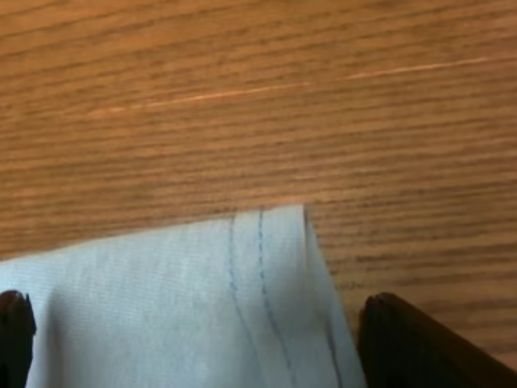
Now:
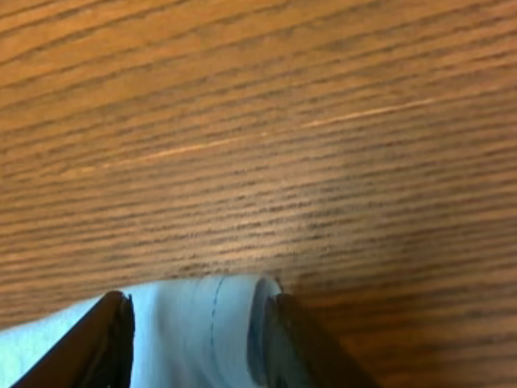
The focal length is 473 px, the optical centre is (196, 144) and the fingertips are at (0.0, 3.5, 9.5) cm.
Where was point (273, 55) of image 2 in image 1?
[319, 11]
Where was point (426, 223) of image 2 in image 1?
[478, 176]
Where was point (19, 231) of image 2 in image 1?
[38, 167]
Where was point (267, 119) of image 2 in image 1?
[310, 70]
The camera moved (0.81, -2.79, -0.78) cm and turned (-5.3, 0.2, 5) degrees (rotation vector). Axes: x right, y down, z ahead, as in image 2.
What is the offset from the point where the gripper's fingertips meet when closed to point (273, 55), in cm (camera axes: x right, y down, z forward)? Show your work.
Same point in image 1: (319, 11)
Lens distortion: small
Without the rotation = (319, 11) rotated by (5.3, -0.2, -5) degrees = (307, -48)
Disparity in y = -48 - 55 = -103 px
Pixels from centre = -48 - 144 = -192 px
Depth = (focal length · move down - pixels from centre · move ahead) / disparity = (473 · (-2.79) - (-192) · (-0.78)) / (-103) = (-1319.67 - 149.76) / (-103) = -1469.43 / (-103) = 14.3 cm
Right of the camera = (x - centre x) · depth / focal length = (273 - 196) · 14.3 / 473 = 2.3 cm
Down from the camera = (y - centre y) · depth / focal length = (55 - 144) · 14.3 / 473 = -2.7 cm
Offset = (right, down, depth) - fingertips = (2.3, -2.7, 14.3) - (0.0, 3.5, 9.5) = (2.3, -6.2, 4.8) cm
Between the fingers? no
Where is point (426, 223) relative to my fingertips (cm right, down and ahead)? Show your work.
Same point in image 1: (478, 176)
Lens distortion: small
Without the rotation = (478, 176) rotated by (5.3, -0.2, -5) degrees = (476, 108)
Disparity in y = 108 - 223 = -115 px
Pixels from centre = 108 - 144 = -36 px
Depth = (focal length · move down - pixels from centre · move ahead) / disparity = (473 · (-2.79) - (-36) · (-0.78)) / (-115) = (-1319.67 - 28.08) / (-115) = -1347.75 / (-115) = 11.7 cm
Right of the camera = (x - centre x) · depth / focal length = (426 - 196) · 11.7 / 473 = 5.7 cm
Down from the camera = (y - centre y) · depth / focal length = (223 - 144) · 11.7 / 473 = 2.0 cm
Offset = (right, down, depth) - fingertips = (5.7, 2.0, 11.7) - (0.0, 3.5, 9.5) = (5.7, -1.5, 2.2) cm
Between the fingers? no
